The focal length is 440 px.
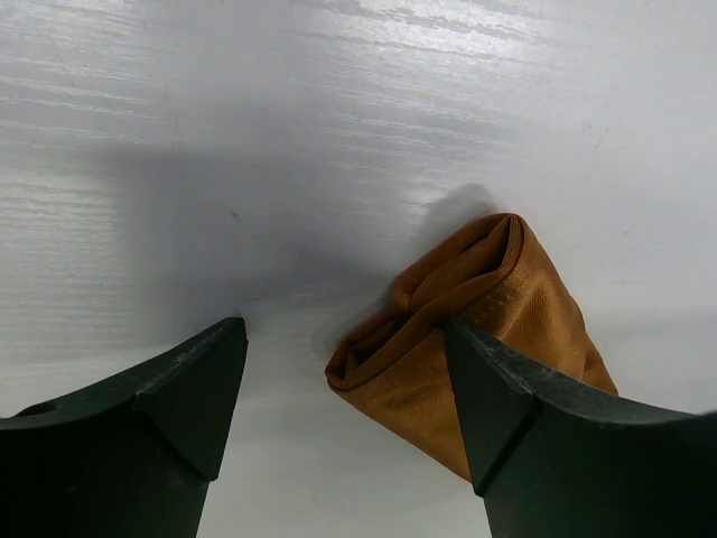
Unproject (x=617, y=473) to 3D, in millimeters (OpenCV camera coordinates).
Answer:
(32, 25, 55)

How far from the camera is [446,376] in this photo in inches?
6.40

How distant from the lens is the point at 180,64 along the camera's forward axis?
105mm

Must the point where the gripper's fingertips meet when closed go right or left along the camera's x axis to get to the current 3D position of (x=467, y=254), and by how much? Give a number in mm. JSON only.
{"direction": "right", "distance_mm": 43}

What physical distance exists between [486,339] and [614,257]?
0.338ft

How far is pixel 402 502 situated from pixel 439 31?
23.0 cm

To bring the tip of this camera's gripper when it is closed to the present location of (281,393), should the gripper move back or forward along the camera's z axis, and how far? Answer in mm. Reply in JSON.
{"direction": "forward", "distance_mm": 23}

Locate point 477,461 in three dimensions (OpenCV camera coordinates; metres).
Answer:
(0.031, 0.049, 0.115)

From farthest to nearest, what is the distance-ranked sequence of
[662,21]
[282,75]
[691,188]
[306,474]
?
[306,474]
[691,188]
[662,21]
[282,75]

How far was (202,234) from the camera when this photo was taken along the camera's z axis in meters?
0.129

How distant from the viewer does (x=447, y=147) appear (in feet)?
0.448

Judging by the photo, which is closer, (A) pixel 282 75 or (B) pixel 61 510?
(B) pixel 61 510

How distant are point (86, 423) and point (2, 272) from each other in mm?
81

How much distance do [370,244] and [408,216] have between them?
0.016 m

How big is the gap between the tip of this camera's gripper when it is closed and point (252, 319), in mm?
32

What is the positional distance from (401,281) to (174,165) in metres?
0.083

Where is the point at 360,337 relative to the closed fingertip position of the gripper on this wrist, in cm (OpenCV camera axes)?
(0.5, 0.7, 1.5)

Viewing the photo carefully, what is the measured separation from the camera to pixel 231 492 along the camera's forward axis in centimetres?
19.6

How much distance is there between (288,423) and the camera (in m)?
0.182

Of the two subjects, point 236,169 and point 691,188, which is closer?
point 236,169

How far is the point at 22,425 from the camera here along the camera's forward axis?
0.059 metres

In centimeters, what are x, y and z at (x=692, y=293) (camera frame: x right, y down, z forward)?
(16.5, 0.9, 21.6)

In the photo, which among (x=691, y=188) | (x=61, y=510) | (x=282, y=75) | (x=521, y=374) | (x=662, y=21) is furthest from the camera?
(x=691, y=188)

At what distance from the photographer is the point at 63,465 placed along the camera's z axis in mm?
61

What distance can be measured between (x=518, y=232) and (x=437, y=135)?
4.4 centimetres

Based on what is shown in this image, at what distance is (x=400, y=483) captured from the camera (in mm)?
232

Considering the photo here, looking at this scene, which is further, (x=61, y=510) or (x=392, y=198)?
(x=392, y=198)
